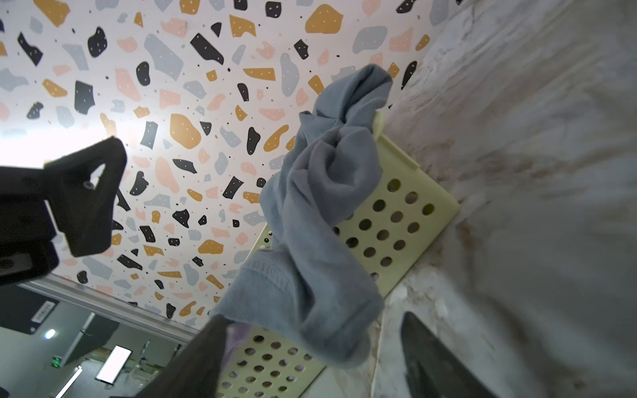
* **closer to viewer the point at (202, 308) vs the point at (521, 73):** the point at (521, 73)
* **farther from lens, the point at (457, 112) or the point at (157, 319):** the point at (157, 319)
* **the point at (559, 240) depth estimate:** 9.9 cm
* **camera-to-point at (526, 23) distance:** 18.0 cm
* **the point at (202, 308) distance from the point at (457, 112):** 68.5 cm
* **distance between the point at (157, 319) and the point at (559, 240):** 79.1 cm
